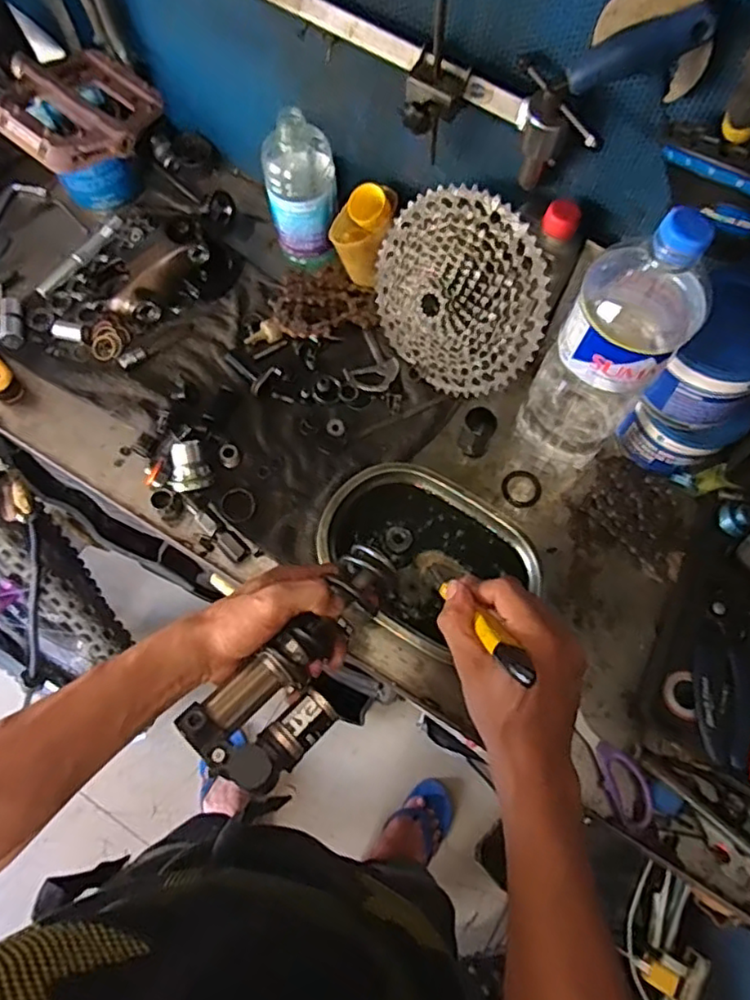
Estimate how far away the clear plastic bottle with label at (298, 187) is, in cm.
68.6
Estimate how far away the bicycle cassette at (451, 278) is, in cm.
62.2
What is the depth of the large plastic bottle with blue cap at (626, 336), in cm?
53.3
